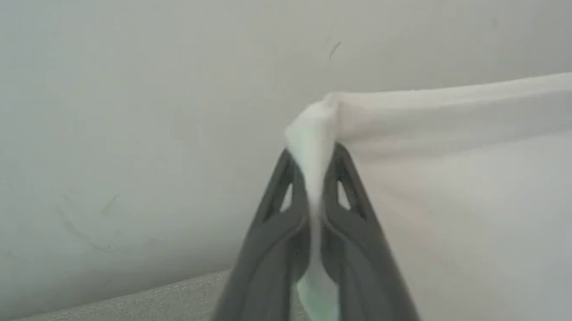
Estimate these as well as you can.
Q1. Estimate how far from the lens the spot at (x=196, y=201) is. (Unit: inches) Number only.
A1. 17

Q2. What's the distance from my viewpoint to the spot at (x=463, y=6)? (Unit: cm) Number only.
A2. 31

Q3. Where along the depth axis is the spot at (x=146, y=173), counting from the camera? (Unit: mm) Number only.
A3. 392

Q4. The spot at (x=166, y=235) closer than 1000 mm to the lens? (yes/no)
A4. yes

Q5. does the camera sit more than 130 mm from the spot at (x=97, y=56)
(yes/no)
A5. yes

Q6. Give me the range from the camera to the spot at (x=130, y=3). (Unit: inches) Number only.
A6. 11

